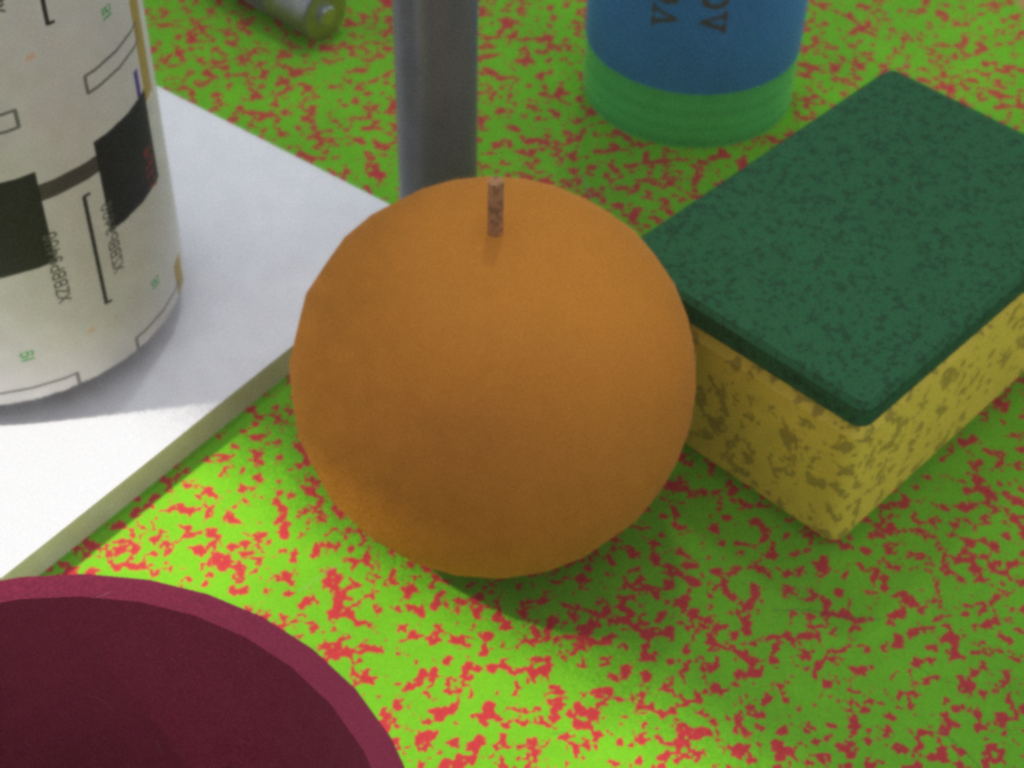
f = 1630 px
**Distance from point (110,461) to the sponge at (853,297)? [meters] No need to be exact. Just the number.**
0.14

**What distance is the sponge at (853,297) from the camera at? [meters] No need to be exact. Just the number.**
0.29

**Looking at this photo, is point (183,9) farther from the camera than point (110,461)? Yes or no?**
yes

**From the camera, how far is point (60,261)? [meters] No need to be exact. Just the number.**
0.28

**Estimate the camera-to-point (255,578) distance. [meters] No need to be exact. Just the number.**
0.29

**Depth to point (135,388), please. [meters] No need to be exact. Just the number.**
0.31

